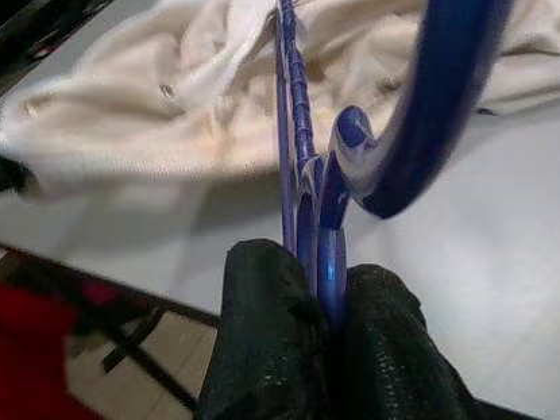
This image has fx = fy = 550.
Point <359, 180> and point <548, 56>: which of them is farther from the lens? Point <548, 56>.
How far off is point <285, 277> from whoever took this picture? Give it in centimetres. 7.8 centimetres.
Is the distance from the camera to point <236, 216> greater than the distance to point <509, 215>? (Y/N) Y.
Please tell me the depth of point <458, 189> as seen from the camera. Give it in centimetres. 23.2 centimetres.
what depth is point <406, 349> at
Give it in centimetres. 6.8 centimetres.
